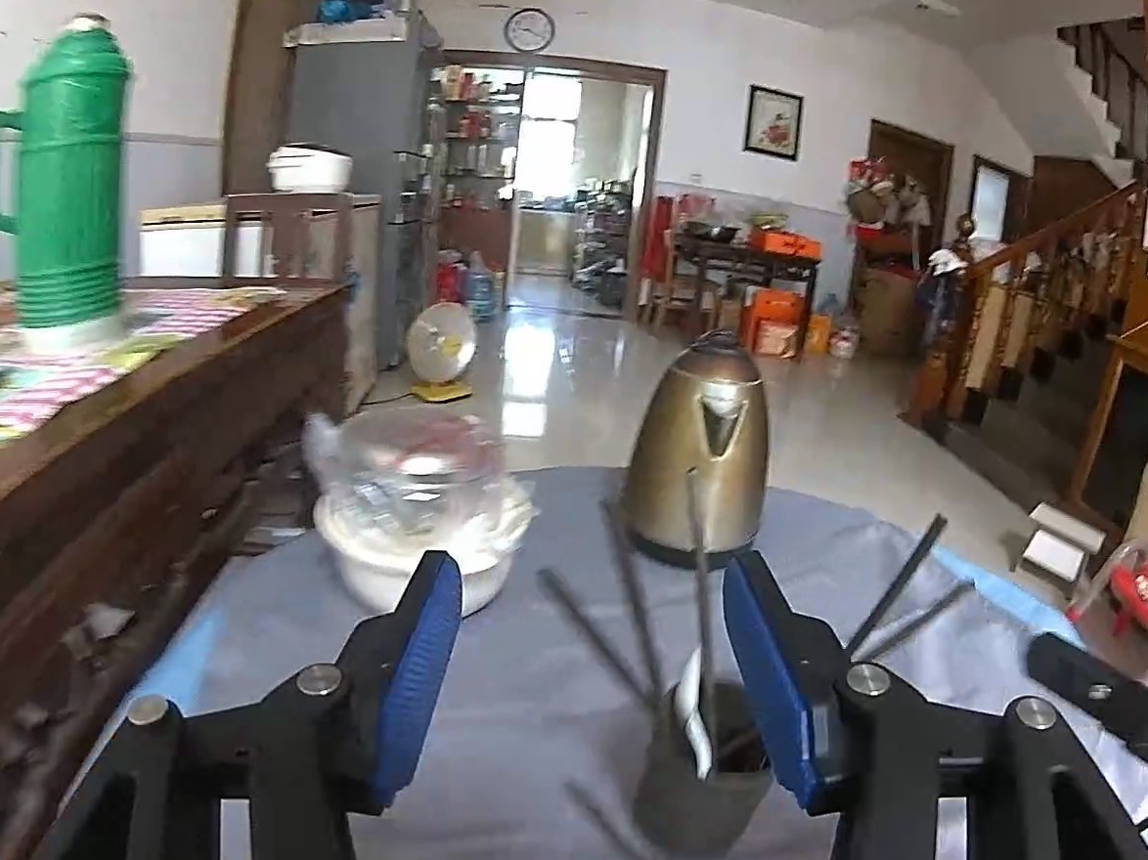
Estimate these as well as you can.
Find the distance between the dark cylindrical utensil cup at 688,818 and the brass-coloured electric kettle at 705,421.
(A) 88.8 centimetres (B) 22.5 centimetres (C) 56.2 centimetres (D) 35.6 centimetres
(D)
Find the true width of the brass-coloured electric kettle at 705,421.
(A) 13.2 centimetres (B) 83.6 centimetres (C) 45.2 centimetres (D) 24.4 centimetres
(A)
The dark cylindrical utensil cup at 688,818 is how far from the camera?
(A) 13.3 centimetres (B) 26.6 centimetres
(B)
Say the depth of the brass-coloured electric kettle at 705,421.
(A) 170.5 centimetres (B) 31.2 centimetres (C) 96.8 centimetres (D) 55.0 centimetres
(D)
